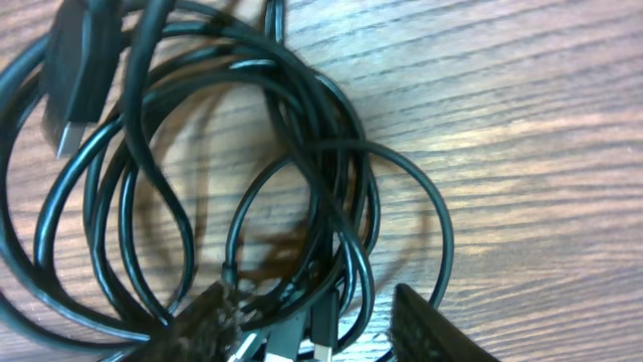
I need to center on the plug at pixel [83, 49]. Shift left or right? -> Looks like left.
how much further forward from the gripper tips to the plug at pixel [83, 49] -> The plug at pixel [83, 49]: 6 millimeters.
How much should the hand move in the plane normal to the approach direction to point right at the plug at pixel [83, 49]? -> It's 53 millimeters left and 67 millimeters up.
